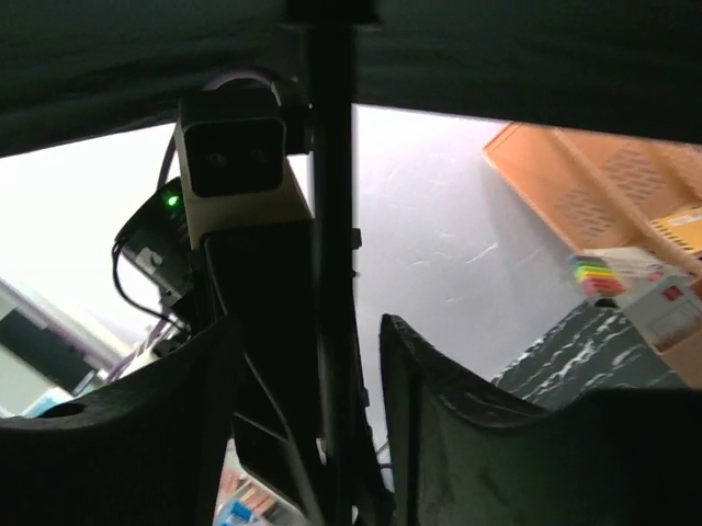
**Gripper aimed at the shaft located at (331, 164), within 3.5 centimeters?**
Nope

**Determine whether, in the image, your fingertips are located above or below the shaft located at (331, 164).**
Below

